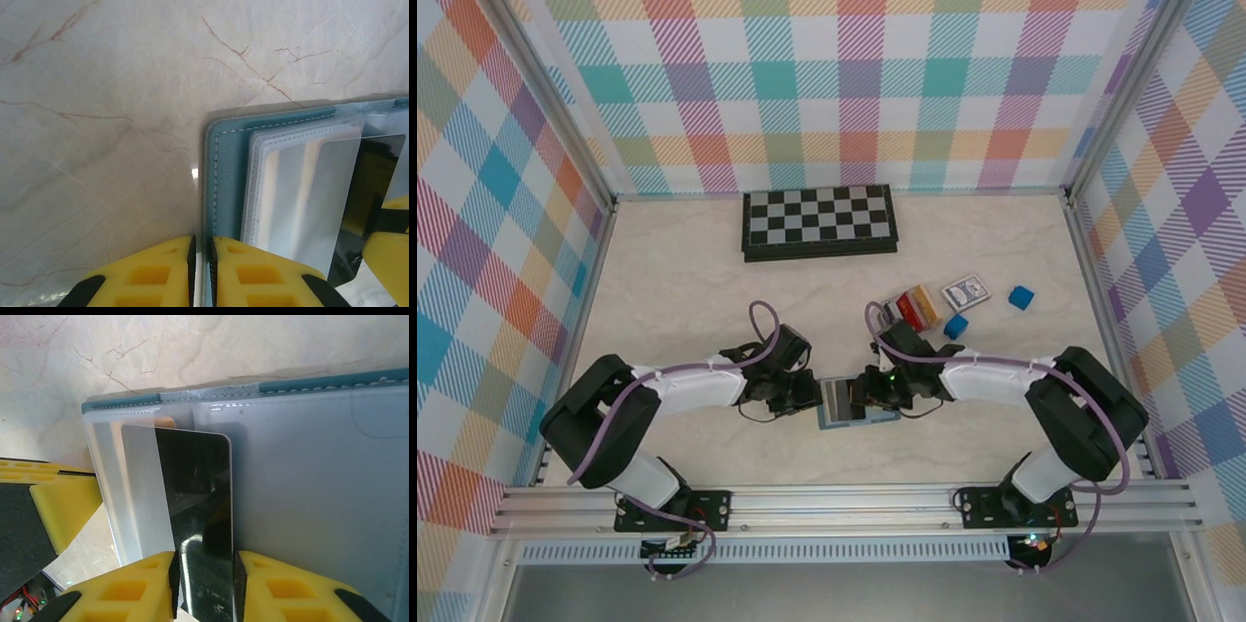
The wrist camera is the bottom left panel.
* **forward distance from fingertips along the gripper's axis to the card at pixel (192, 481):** 0.4 inches
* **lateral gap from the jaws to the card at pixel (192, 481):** left: 0.2 inches
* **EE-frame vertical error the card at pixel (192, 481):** up: 1.1 inches
